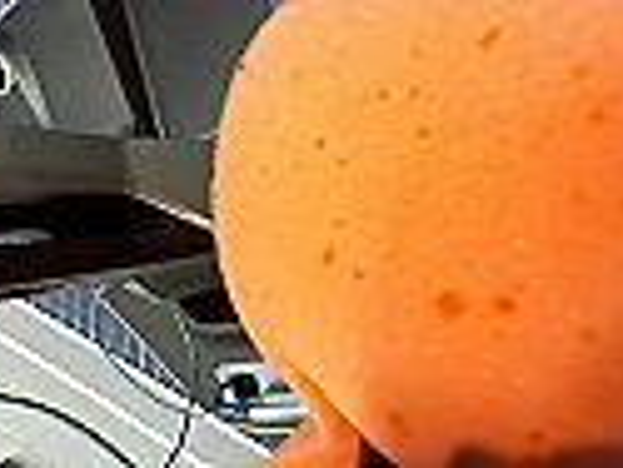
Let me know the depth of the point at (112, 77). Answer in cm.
45.6 cm.
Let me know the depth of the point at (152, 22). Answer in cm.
45.5 cm.
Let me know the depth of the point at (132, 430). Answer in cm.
120.4 cm.
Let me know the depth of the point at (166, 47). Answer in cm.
45.0 cm.
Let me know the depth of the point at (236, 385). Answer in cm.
48.3 cm.
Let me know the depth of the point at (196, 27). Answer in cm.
42.8 cm.
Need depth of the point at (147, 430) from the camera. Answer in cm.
121.3 cm.
